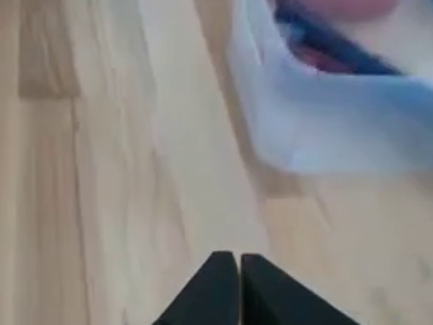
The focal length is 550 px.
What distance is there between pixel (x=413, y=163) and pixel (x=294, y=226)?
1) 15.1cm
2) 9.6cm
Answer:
2) 9.6cm
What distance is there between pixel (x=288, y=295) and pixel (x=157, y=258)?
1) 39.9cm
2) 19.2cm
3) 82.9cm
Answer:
2) 19.2cm
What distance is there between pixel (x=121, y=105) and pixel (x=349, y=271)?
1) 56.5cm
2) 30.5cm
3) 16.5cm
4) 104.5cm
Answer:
3) 16.5cm
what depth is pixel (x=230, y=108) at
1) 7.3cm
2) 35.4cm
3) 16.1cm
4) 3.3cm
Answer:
2) 35.4cm
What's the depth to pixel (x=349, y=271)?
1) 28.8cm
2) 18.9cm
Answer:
1) 28.8cm
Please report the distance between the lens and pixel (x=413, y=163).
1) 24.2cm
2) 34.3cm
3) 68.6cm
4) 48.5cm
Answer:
2) 34.3cm
